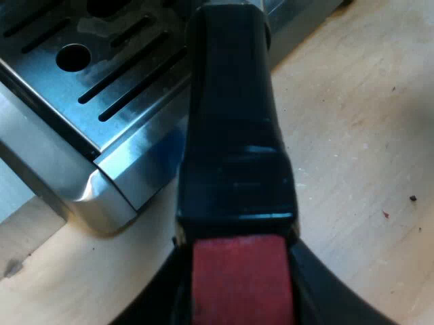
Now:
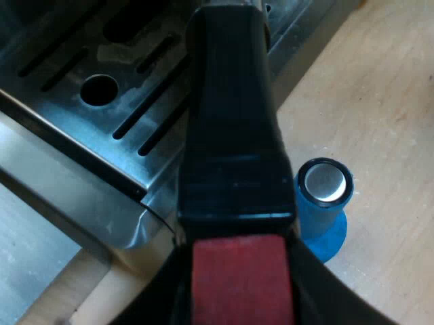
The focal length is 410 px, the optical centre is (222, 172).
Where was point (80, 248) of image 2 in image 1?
[34, 194]
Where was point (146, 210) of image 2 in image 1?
[97, 169]
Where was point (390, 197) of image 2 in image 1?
[333, 193]
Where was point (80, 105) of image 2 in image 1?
[53, 69]
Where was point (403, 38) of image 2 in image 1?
[375, 49]
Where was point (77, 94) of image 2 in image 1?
[53, 59]
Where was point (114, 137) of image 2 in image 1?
[79, 101]
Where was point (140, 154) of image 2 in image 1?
[100, 119]
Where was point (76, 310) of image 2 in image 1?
[30, 254]
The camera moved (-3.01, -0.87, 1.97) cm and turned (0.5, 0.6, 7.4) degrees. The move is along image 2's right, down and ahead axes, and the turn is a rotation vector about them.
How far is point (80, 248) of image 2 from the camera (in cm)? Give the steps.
In image 1: (34, 194)
Lens distortion: small
With the camera's turn undone = (34, 194) rotated by (-0.5, -0.6, -7.4) degrees = (33, 222)
Shift in x = 33 - 80 = -47 px
Pixels from centre = 33 - 222 = -189 px
Depth = (focal length * move right - pixels from centre * move ahead) / shift = (410 * (-3.01) - (-189) * 1.97) / (-47) = (-1234.1 - (-372.33)) / (-47) = -861.77 / (-47) = 18.3 cm
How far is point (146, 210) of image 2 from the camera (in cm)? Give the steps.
In image 1: (97, 169)
Lens distortion: small
With the camera's turn undone = (97, 169) rotated by (-0.5, -0.6, -7.4) degrees = (93, 189)
Shift in x = 93 - 146 = -53 px
Pixels from centre = 93 - 222 = -129 px
Depth = (focal length * move right - pixels from centre * move ahead) / shift = (410 * (-3.01) - (-129) * 1.97) / (-53) = (-1234.1 - (-254.13)) / (-53) = -979.97 / (-53) = 18.5 cm
